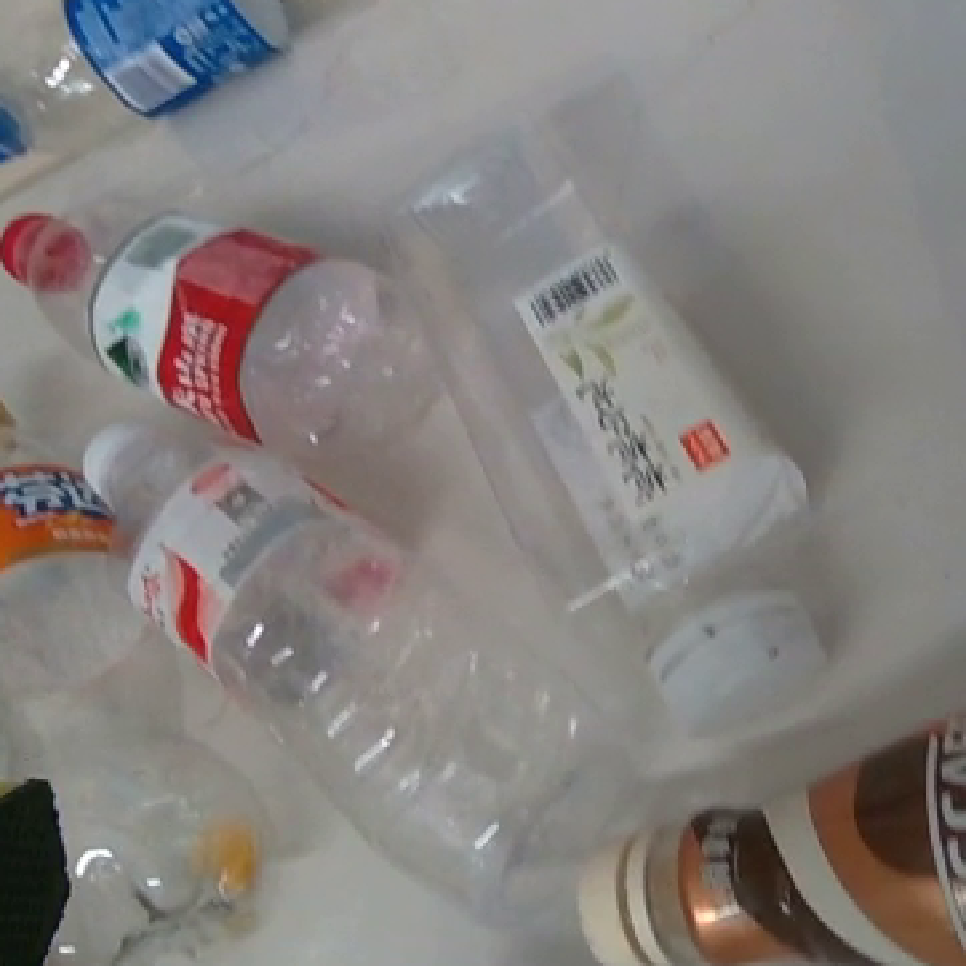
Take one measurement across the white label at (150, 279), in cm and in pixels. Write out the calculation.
Real size ~ 6.3 cm
Opposite edges: (113, 368), (178, 213)
Size in pixels = sqrt((178 - 113)**2 + (368 - 213)**2) = 168 px
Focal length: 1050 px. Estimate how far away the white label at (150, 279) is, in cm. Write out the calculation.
Distance from the camera = focal length * real size / size in pixels = 1050 * 6.3 / 168 = 39.4 cm
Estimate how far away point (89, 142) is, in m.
0.52
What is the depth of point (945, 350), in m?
0.29
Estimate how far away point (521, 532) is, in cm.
33.0
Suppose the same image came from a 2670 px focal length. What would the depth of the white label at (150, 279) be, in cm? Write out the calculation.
Distance from the camera = focal length * real size / size in pixels = 2670 * 6.3 / 168 = 100.1 cm
